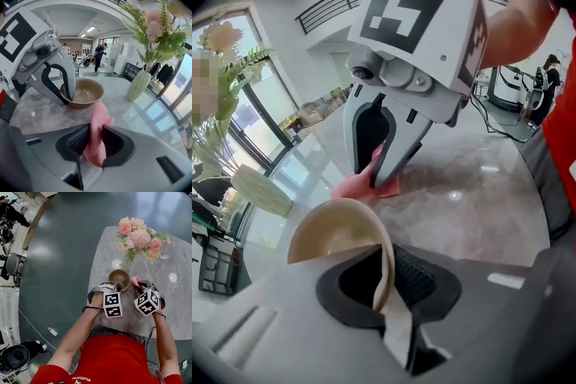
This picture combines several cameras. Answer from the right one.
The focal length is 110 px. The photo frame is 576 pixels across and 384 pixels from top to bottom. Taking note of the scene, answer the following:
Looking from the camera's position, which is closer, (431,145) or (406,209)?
(406,209)

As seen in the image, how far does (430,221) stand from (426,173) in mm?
79

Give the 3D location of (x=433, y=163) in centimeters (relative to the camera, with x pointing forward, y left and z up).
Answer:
(18.2, -8.6, 5.0)

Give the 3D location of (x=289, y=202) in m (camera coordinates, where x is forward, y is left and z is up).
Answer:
(0.207, 0.206, -0.025)

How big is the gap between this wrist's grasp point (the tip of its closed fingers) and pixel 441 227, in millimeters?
61

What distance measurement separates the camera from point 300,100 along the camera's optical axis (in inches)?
82.76

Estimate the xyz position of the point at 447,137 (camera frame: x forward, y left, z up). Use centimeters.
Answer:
(20.6, -13.5, 11.5)

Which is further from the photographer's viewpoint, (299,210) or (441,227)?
(299,210)

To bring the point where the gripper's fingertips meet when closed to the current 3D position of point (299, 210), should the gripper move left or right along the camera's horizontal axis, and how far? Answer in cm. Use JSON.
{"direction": "left", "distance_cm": 18.6}

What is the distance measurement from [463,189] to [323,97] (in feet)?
12.617

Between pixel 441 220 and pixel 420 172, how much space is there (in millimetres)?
85

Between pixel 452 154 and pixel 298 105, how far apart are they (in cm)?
393.2

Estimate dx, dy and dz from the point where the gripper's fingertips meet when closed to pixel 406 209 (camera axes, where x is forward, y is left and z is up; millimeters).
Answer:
(39, -21, 27)

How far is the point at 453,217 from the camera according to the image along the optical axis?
126 millimetres

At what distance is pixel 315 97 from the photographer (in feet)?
8.127

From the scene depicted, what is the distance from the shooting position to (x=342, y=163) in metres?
0.251

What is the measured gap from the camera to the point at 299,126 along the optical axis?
92.02 inches

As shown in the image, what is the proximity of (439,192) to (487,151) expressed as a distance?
13.5 centimetres

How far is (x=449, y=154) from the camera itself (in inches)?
7.20

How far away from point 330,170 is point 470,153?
0.293 metres

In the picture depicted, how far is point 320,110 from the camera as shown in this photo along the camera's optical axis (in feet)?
7.193

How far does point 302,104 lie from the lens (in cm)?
220.2

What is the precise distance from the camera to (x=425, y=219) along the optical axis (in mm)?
136
